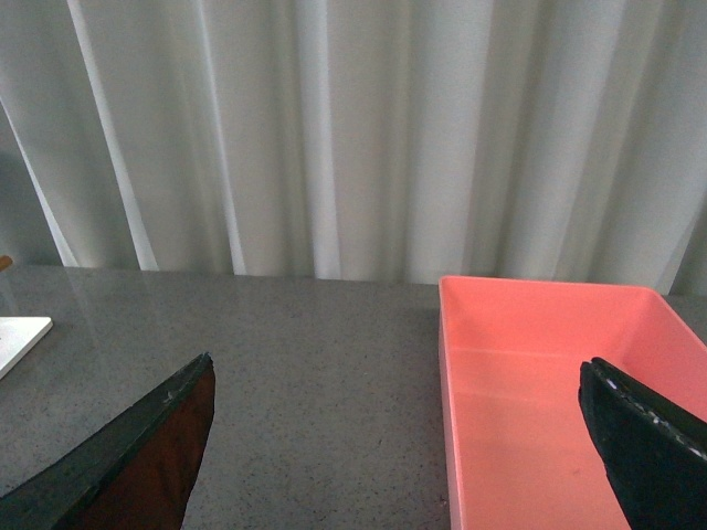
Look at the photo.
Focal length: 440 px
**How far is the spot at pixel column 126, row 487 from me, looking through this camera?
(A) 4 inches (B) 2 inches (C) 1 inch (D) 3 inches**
D

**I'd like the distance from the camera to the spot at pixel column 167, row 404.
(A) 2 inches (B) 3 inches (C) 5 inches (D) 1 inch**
B

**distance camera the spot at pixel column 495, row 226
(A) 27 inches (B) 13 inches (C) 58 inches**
A

